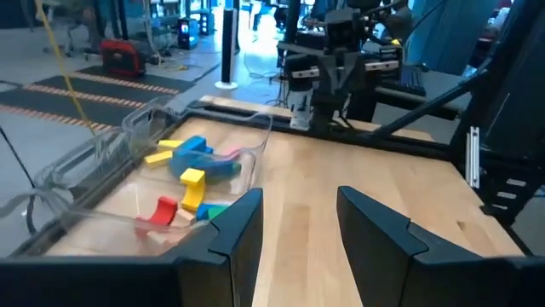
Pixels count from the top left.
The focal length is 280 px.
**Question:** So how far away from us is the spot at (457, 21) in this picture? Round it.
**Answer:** ~3.4 meters.

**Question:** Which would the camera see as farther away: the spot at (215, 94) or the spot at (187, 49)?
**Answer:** The spot at (187, 49).

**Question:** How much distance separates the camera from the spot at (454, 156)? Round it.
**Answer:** ~0.7 meters.

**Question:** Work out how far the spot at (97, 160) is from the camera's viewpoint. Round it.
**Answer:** ~0.4 meters.

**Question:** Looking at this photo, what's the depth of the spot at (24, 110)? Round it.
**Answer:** ~2.5 meters.

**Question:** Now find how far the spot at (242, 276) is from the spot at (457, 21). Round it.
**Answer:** ~4.3 meters.

